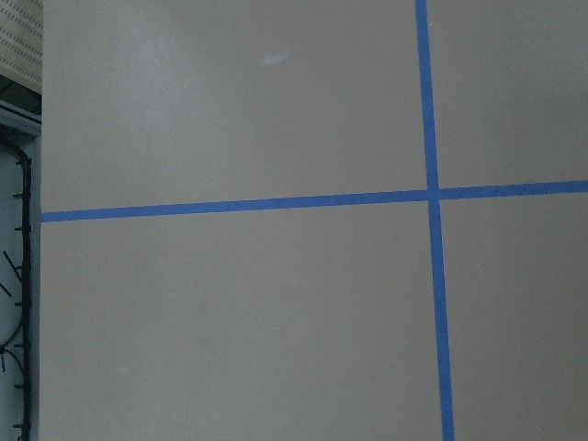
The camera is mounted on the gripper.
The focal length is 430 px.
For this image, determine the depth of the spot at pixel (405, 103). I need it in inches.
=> 15.6 in.
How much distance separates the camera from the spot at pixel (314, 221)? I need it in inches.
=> 16.0 in.
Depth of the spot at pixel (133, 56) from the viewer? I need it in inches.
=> 17.7 in.
